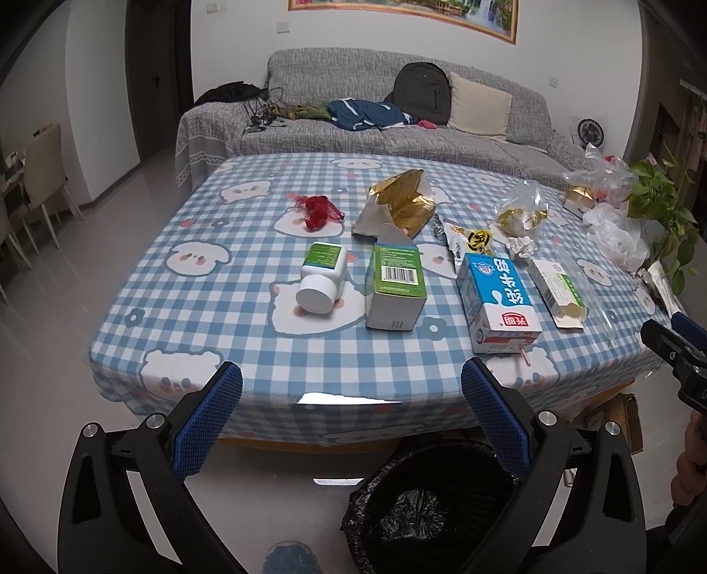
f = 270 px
<question>the white bottle, width</question>
<answer>4.3 centimetres</answer>
<question>how long is the white bottle</question>
<answer>7.3 centimetres</answer>
<question>Depth to the white bottle, please.</question>
<answer>25.6 centimetres</answer>
